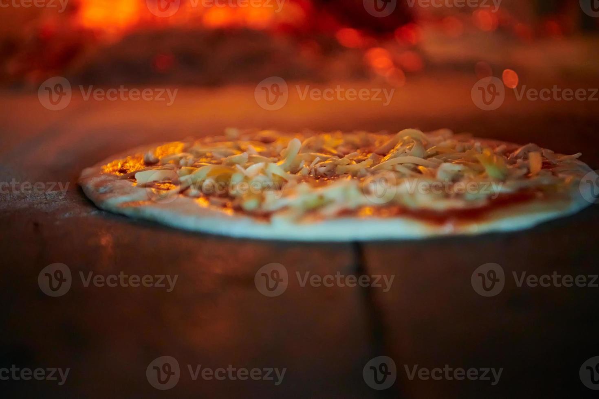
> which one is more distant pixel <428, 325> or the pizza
The pizza
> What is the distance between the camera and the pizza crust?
41.8 cm
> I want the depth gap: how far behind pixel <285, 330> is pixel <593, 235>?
6.7 cm
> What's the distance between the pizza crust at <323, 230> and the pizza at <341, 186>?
3.3 cm
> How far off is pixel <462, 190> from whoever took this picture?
44.7 cm
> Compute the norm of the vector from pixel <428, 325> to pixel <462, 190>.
12.0 cm
